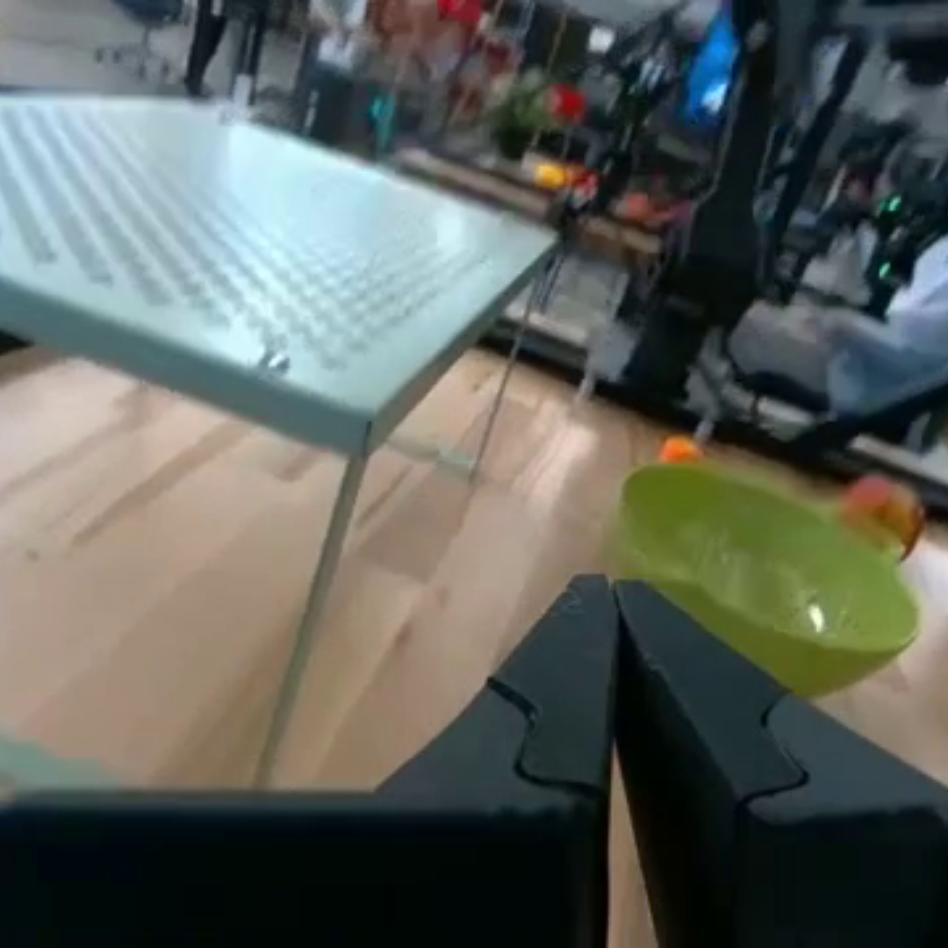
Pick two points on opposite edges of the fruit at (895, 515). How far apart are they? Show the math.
Actual size ≈ 5.7 cm
Edge pixels: (849, 491), (923, 531)
Apparent size = √((923 - 849)² + (531 - 491)²) = 84 px
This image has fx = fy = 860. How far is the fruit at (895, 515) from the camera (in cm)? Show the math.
Distance = focal length · actual size / apparent size = 860 · 5.7 / 84 = 58.4 cm
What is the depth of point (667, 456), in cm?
63.7
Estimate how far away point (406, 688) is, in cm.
34.5
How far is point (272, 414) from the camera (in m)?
0.195
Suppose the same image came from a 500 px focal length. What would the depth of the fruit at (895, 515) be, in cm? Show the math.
Distance = focal length · actual size / apparent size = 500 · 5.7 / 84 = 33.9 cm
